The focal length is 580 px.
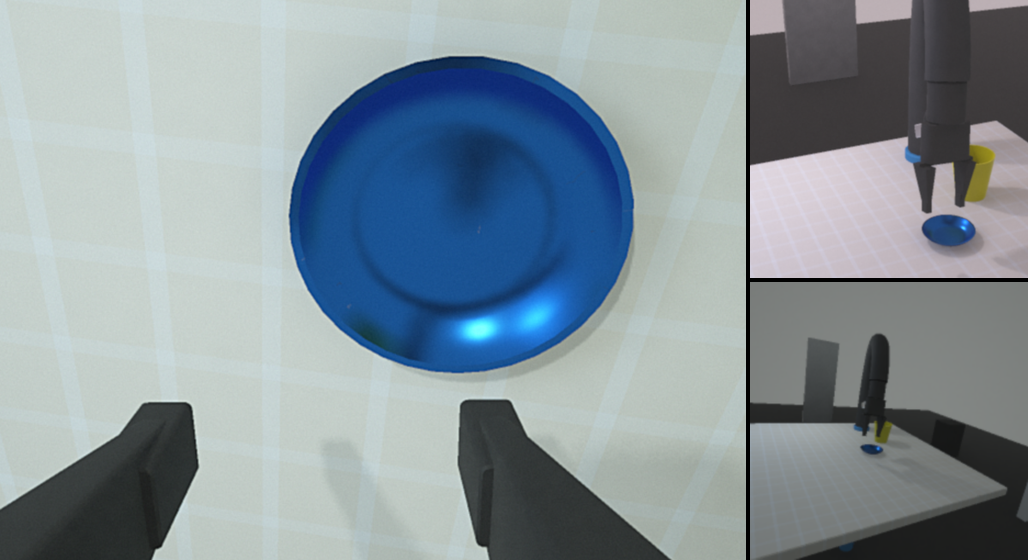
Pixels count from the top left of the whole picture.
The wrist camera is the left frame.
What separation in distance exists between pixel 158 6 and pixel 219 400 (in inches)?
5.60

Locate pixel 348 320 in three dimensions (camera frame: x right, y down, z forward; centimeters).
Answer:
(-0.8, 1.3, 18.7)

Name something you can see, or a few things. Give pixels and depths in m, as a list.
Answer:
- bowl [461, 214]: 0.179 m

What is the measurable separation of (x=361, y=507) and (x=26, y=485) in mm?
157

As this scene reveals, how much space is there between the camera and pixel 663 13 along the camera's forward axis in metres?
0.152

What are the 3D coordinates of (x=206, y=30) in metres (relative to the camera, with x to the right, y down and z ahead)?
(-0.048, -0.072, 0.166)

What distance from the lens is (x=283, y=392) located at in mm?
225

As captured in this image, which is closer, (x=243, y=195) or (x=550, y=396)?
(x=243, y=195)

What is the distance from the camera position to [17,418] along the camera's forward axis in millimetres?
249

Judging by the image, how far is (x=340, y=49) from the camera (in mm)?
165

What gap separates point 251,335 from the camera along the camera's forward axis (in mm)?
214

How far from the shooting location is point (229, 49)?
0.168 m

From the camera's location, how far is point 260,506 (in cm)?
25.7

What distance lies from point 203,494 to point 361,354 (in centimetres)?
10.8

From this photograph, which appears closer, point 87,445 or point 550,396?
point 550,396

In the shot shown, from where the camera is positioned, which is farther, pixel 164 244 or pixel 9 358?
pixel 9 358

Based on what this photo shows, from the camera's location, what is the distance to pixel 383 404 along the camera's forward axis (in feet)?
0.730

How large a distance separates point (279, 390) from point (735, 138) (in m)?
0.172
